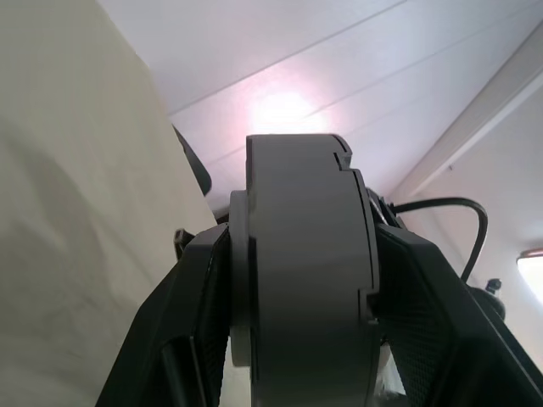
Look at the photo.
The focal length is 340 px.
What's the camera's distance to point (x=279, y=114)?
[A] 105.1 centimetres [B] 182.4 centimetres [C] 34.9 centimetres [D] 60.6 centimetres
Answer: [A]
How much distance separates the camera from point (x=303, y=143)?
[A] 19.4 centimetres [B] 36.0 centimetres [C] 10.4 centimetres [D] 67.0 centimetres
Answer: [C]
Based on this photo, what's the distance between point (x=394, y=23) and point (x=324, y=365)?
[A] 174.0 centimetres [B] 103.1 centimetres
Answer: [B]
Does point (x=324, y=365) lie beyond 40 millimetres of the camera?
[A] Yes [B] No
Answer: [A]
